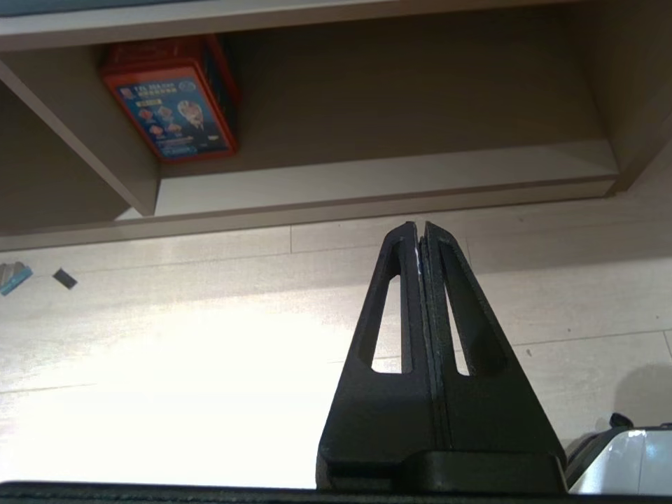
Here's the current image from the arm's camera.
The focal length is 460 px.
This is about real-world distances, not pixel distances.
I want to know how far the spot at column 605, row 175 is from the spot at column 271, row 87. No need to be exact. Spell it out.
Sixty centimetres
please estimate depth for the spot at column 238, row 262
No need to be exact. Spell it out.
Eighty centimetres
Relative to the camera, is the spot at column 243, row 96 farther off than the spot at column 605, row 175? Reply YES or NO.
YES
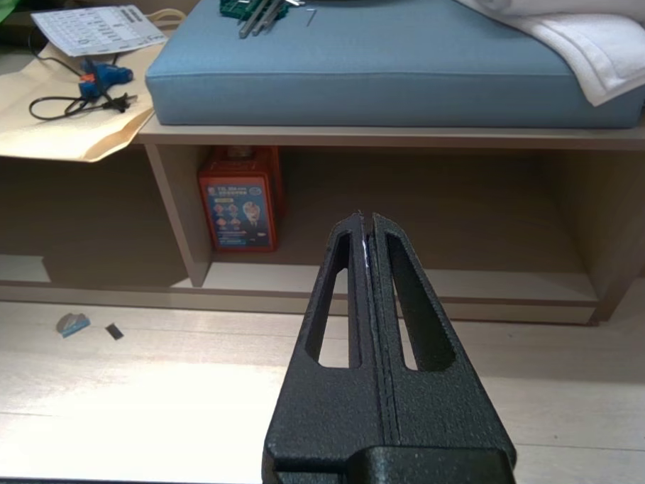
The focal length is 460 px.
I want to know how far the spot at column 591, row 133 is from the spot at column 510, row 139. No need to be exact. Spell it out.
Twelve centimetres
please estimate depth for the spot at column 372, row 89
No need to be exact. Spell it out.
Sixty-five centimetres
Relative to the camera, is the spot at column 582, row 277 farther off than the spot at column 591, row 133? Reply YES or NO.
YES
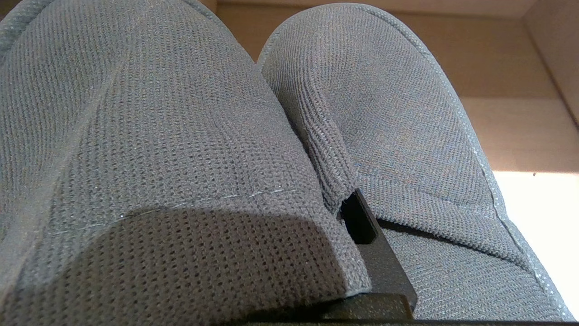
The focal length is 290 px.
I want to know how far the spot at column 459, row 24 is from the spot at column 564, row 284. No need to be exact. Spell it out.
Eighty-four centimetres
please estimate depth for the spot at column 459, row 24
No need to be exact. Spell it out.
One hundred one centimetres
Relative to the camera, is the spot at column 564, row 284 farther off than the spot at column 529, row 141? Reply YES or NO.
NO
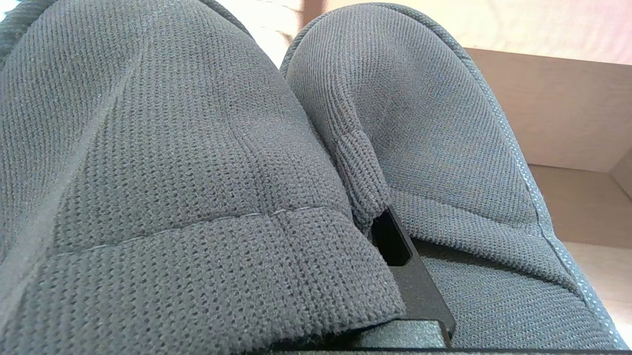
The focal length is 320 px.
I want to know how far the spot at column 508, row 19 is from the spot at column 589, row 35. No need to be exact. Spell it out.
Thirteen centimetres
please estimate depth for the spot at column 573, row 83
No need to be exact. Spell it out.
One hundred four centimetres
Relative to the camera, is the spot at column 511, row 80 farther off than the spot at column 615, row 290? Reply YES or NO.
YES
